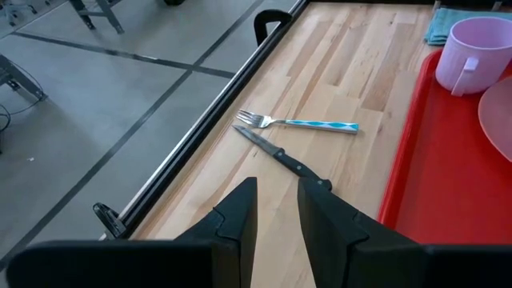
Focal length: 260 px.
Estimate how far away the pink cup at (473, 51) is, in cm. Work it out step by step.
Real size ≈ 11.3 cm
Opposite edges: (473, 17), (473, 93)
Size in the image = 93 - 17 = 76 px
Distance = focal length × real size / size in the image = 260 × 11.3 / 76 = 38.7 cm
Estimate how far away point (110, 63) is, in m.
2.597
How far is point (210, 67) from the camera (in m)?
2.178
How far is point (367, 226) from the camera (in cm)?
6.5
